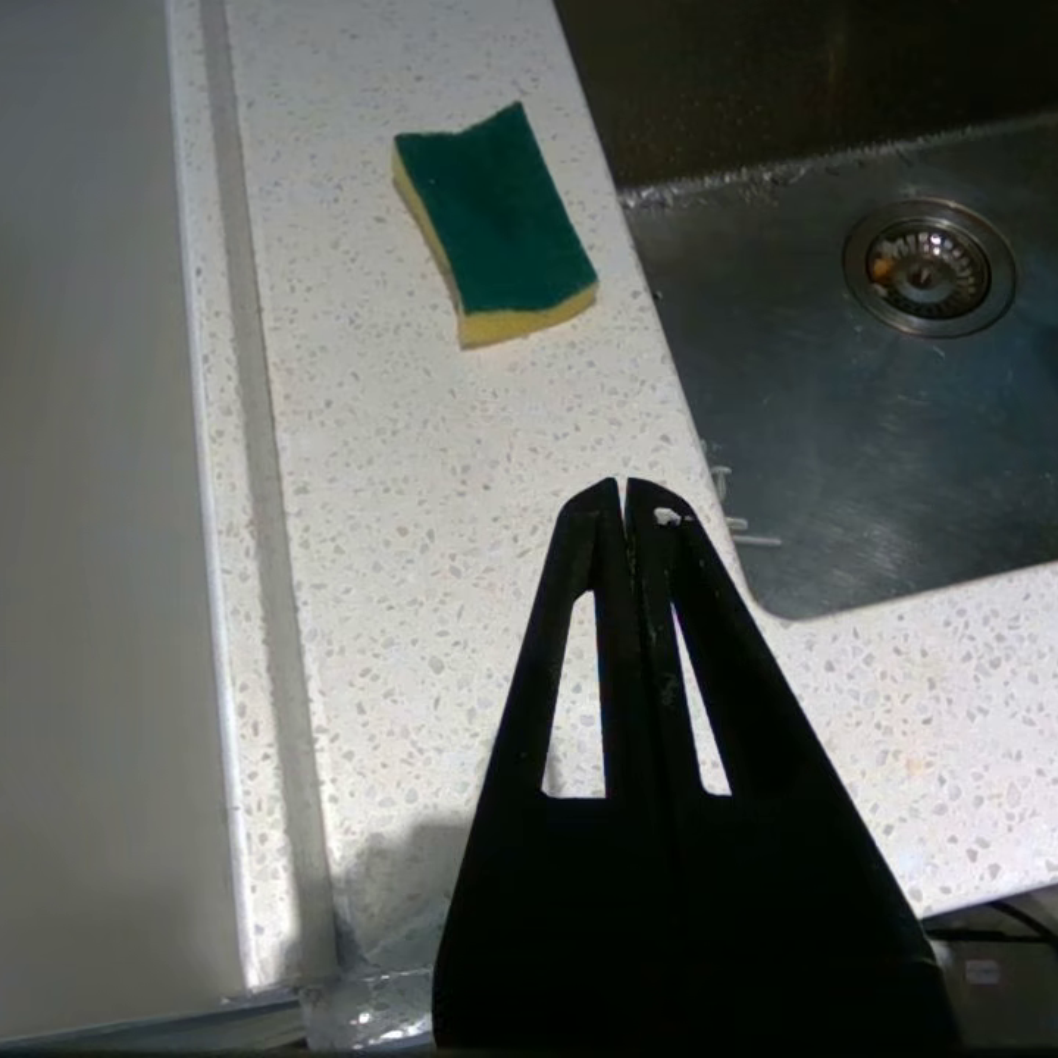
- What's the grasp width for the sponge located at (478, 188)? No need to be exact. Answer in a sentence.
- The physical width of the sponge located at (478, 188) comes out to 55 mm.
- Guess how far the sponge located at (478, 188) is from the lens. No need to be exact. Answer in a sentence.
- Along the camera's viewing axis, the sponge located at (478, 188) is 372 mm out.
